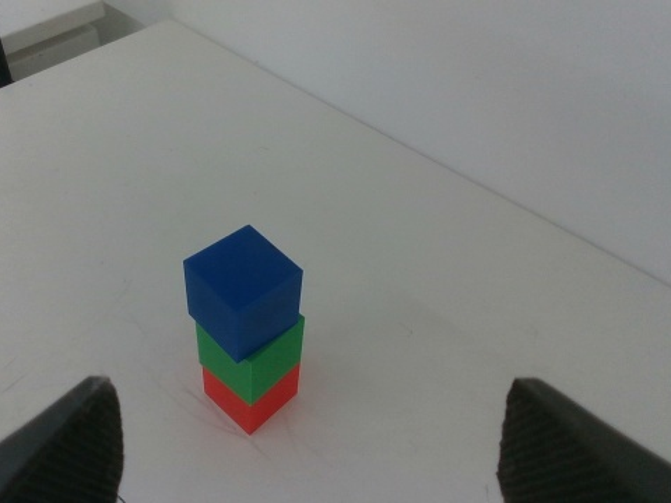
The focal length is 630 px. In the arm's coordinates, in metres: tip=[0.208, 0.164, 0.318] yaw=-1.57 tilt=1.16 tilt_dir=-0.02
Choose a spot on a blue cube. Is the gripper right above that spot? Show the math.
Blue cube: at (243, 278)
Where the gripper would land: below the image
Offset right in the image ≈ -0.021 m
Offset up in the image ≈ 0.192 m
Image right, in the arm's axes = (cos(yaw), sin(yaw)) = (cos(-1.57), sin(-1.57)) = (0.001, -1.000)
Image up, in the arm's axes = (-sin(yaw), cos(yaw)) = (1.000, 0.001)
Move = offset right * image right + offset up * image up = -0.021 * (0.001, -1.000) + 0.192 * (1.000, 0.001) = (0.192, 0.021) m
New position = tip + move = (0.208, 0.164) + (0.192, 0.021) = (0.400, 0.185) m
Length of the move = sqrt(0.192^2 + 0.021^2) = 0.193 m
Lined up (within 0.02 m)? 0.193 >= 0.02, so no
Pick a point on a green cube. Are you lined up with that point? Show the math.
Green cube: at (249, 376)
Where the gripper would land: below the image
Offset right in the image ≈ -0.015 m
Offset up in the image ≈ 0.169 m
Image right, in the arm's axes = (cos(yaw), sin(yaw)) = (cos(-1.57), sin(-1.57)) = (0.001, -1.000)
Image up, in the arm's axes = (-sin(yaw), cos(yaw)) = (1.000, 0.001)
Move = offset right * image right + offset up * image up = -0.015 * (0.001, -1.000) + 0.169 * (1.000, 0.001) = (0.169, 0.015) m
New position = tip + move = (0.208, 0.164) + (0.169, 0.015) = (0.377, 0.179) m
Length of the move = sqrt(0.169^2 + 0.015^2) = 0.170 m
Lined up (within 0.02 m)? 0.170 >= 0.02, so no
